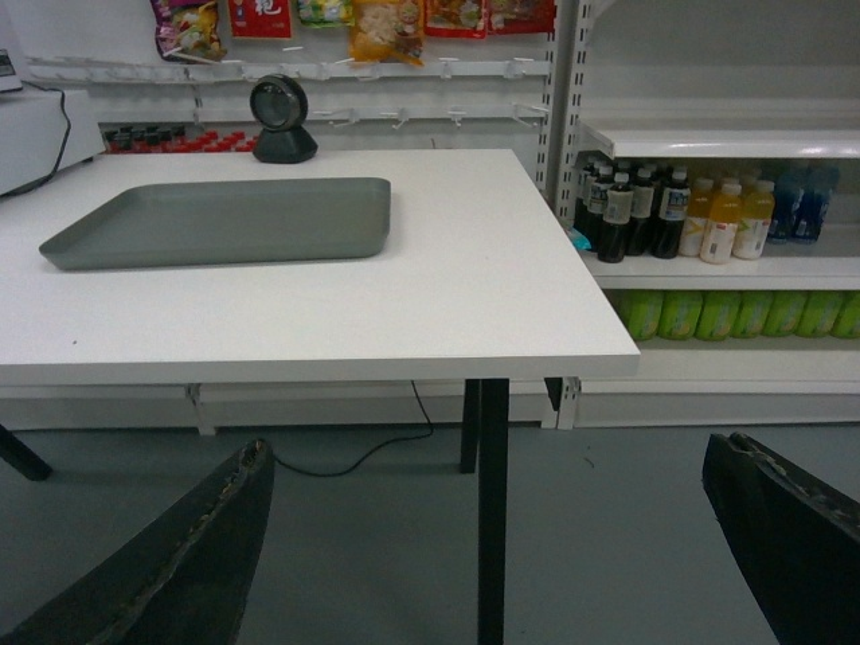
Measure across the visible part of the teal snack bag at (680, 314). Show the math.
Physical size ≈ 10.1 cm
Opposite edges: (661, 311), (698, 318)
Size in pixels = √((698 − 661)² + (318 − 311)²) = 38 px
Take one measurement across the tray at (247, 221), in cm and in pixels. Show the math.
Physical size ≈ 35.6 cm
Opposite edges: (65, 229), (389, 215)
Size in pixels = √((389 − 65)² + (229 − 215)²) = 324 px
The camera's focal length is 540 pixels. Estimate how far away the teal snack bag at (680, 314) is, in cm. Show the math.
Distance from the camera = focal length × physical size ÷ size in pixels = 540 × 10.1 ÷ 38 = 143.5 cm
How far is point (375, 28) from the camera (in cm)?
125.1
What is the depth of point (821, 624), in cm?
7.5
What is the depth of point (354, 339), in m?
0.421
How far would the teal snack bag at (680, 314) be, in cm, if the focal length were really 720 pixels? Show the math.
Distance from the camera = focal length × physical size ÷ size in pixels = 720 × 10.1 ÷ 38 = 191.4 cm
